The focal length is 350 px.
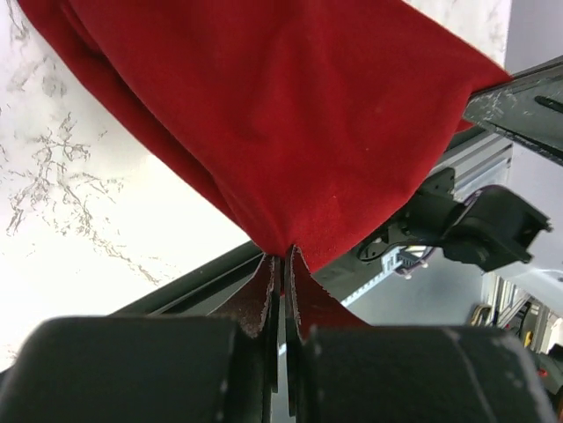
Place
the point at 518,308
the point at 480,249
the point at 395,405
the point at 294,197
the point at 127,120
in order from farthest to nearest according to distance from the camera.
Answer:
the point at 518,308 → the point at 480,249 → the point at 127,120 → the point at 294,197 → the point at 395,405

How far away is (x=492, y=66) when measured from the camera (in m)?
0.18

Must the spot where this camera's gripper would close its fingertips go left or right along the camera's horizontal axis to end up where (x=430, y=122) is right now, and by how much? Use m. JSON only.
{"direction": "right", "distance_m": 0.077}

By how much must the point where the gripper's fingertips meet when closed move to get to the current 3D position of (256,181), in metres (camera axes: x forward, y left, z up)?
(0.001, 0.011, 0.032)

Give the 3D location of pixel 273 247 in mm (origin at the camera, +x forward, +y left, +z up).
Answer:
(134, 5, -13)

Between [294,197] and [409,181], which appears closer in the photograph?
[294,197]

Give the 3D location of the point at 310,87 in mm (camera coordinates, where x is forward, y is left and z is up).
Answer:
(179, -12, 65)

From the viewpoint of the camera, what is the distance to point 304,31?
18.4 centimetres

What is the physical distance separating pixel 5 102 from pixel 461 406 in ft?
0.85

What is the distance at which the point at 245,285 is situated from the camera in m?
0.10

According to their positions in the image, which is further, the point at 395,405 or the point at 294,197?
the point at 294,197

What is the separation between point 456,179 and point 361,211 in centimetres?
45.0

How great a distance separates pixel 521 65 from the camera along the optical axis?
0.56 metres

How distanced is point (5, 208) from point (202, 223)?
0.14 metres

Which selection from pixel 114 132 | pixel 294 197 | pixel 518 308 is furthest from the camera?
pixel 518 308

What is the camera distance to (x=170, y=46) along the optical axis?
6.94 inches

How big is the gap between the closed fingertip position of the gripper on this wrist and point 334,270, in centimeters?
28.4

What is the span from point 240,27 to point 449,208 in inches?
13.34

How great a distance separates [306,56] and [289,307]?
5.66 inches

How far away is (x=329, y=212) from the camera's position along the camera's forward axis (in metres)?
0.15

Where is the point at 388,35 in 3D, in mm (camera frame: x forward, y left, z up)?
(183, -55, 95)

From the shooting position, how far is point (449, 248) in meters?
0.40

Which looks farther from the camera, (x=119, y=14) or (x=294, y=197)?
(x=119, y=14)

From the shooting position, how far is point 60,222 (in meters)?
0.23

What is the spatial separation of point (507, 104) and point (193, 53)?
0.17m

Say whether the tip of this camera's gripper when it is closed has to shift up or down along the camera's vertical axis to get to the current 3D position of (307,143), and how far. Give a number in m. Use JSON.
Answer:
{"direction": "up", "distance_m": 0.053}

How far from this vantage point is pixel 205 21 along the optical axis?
18.4 centimetres
